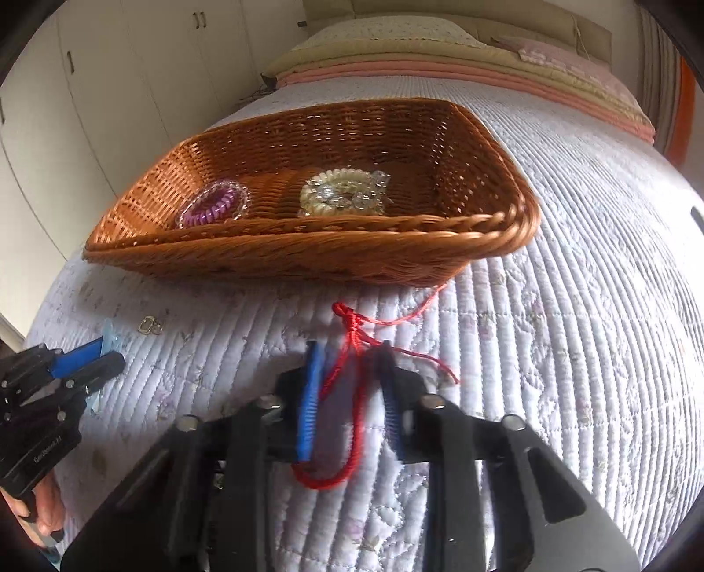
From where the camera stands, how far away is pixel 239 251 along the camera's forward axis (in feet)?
0.311

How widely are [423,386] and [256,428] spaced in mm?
57

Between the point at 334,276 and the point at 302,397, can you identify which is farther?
the point at 334,276

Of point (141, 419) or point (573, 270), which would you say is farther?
point (573, 270)

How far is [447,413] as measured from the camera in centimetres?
7.2

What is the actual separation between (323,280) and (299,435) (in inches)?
3.85

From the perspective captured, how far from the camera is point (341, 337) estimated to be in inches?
5.23

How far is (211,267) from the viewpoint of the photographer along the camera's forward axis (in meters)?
0.144

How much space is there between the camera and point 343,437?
0.335 feet

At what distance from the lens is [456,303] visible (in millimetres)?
139

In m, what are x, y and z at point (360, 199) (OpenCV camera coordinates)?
(0.005, -0.050, 0.148)

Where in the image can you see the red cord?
(352,396)

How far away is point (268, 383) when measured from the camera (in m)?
0.121

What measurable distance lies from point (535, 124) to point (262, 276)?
1.746 ft

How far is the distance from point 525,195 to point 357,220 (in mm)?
71

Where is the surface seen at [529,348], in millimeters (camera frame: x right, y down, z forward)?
(92, 32, 115)

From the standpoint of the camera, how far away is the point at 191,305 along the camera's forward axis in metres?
0.159
